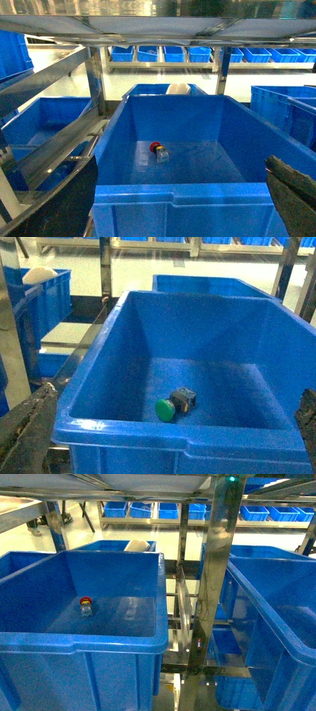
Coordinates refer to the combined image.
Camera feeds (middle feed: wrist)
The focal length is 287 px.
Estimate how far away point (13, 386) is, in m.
0.371
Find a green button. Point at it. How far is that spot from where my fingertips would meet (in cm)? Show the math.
Where the fingertips would meet: pixel (175, 395), depth: about 10.1 cm
Green button: pixel (172, 406), depth: about 48.4 cm
Ahead = object depth - fingertip depth = 48.4 - 10.1 = 38.3 cm
Right of the fingertips: about 2.9 cm
Down from the fingertips: about 10.6 cm
Total distance = sqrt(ahead^2 + right^2 + down^2) = sqrt(38.3^2 + 2.9^2 + 10.6^2) = 39.8 cm
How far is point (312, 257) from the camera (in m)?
0.995
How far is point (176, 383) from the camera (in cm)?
61.4
